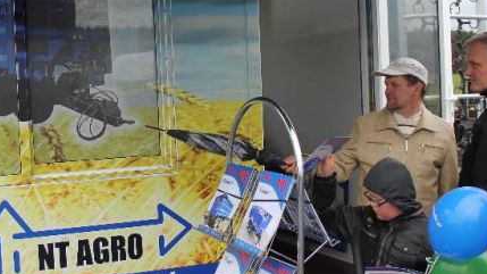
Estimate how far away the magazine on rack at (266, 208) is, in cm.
314.5
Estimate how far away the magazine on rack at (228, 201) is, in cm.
339.5
